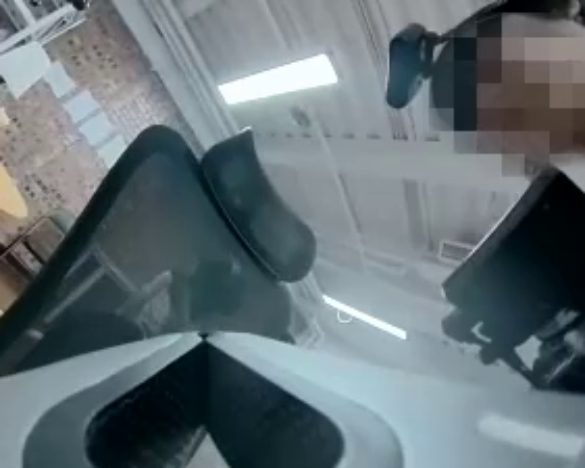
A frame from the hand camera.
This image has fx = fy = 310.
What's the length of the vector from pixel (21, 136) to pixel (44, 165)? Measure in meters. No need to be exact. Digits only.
0.29
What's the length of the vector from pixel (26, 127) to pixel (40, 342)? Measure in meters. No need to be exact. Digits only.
2.31
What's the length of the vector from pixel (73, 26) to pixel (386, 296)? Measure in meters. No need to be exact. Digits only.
3.77
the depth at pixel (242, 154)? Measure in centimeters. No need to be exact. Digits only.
52
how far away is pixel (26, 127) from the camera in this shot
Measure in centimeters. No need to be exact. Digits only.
166
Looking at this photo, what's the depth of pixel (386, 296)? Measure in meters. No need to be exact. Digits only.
3.32
